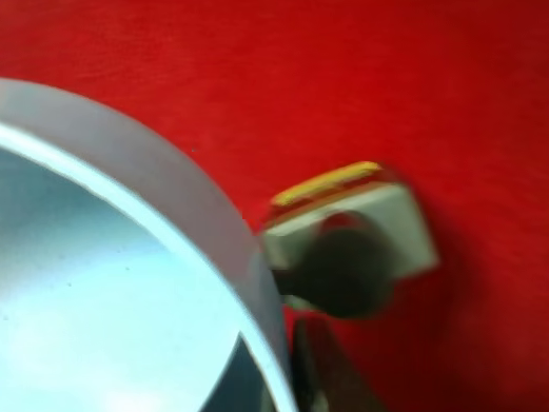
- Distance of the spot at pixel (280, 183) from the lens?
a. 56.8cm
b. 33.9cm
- b.
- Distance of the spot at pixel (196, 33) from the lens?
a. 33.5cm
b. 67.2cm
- a.
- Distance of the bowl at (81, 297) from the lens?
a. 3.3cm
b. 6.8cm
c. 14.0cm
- c.
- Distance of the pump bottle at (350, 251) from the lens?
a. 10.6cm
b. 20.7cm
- b.
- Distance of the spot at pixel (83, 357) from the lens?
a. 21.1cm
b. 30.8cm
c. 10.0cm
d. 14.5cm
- d.
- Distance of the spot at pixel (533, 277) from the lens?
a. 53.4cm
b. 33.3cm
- b.
